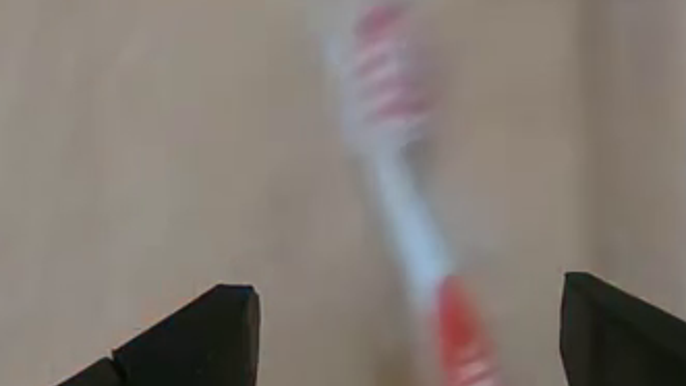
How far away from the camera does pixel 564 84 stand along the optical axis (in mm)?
173

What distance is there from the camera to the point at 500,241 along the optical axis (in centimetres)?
16.7

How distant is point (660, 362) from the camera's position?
78mm

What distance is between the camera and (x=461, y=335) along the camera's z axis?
0.537ft

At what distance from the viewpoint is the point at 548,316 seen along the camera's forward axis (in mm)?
163

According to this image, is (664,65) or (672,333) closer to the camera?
(672,333)

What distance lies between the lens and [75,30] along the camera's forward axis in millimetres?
184

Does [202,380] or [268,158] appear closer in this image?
[202,380]

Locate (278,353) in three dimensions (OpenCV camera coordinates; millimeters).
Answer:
(-16, 39, 166)

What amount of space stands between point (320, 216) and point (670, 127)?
9.2 cm

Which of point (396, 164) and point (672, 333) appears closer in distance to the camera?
point (672, 333)

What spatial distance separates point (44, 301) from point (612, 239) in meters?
0.143

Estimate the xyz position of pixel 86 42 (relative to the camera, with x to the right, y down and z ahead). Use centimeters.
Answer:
(-7.0, -4.1, 18.3)

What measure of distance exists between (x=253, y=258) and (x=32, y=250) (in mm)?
58

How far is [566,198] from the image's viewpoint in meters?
0.168

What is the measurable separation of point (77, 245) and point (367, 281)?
7.5cm

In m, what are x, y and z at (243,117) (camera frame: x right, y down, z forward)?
(-0.026, -0.020, 0.176)

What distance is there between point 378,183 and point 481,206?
0.027 m

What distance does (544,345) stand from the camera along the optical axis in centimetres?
16.2

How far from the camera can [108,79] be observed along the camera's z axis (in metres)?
0.181

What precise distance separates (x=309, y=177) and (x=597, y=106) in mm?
76
